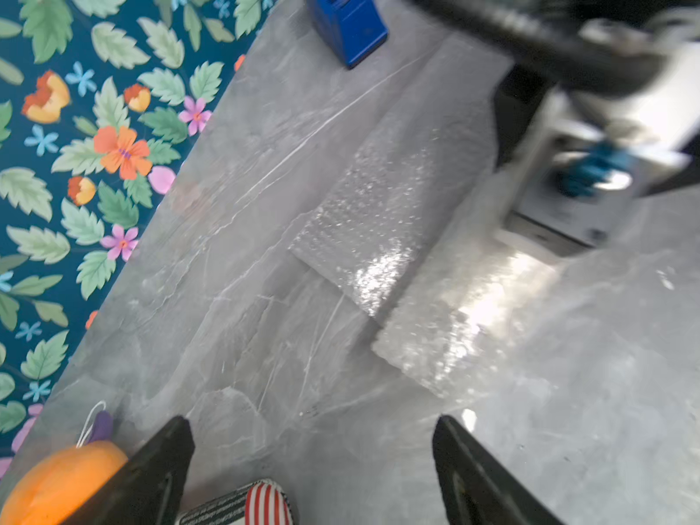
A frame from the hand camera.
Along the tool's pointing axis, how far past the tip is the orange plush toy located at (58, 485)? (Unit: centimeters) Number only.
8.6
Say the move that gets the fingers lined up with the orange plush toy located at (58, 485). (Unit: centimeters)
left by 23.2, then down by 19.5
